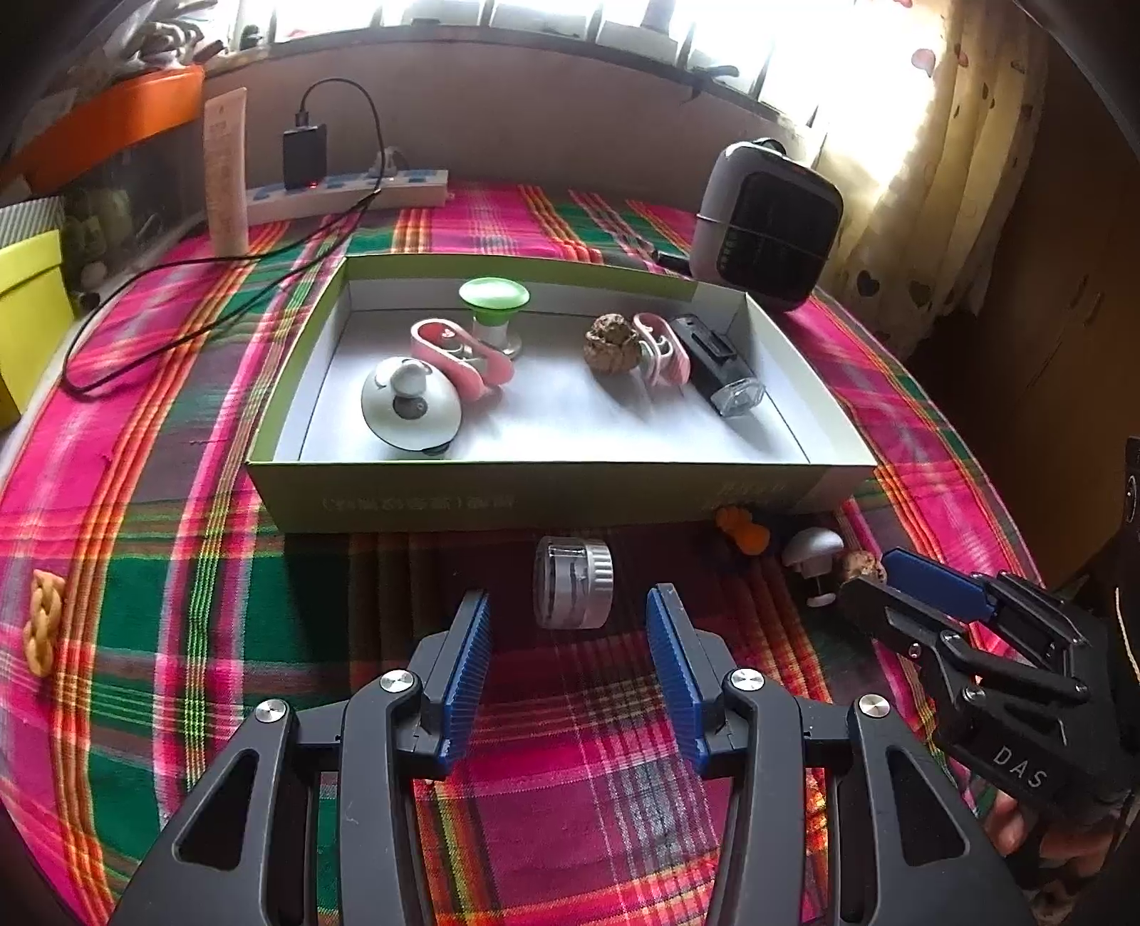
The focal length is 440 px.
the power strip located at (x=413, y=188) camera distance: 324 mm.
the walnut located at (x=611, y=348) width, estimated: 25 mm.
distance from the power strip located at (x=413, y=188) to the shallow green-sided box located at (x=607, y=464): 371 mm.
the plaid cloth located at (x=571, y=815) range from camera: 96 mm.
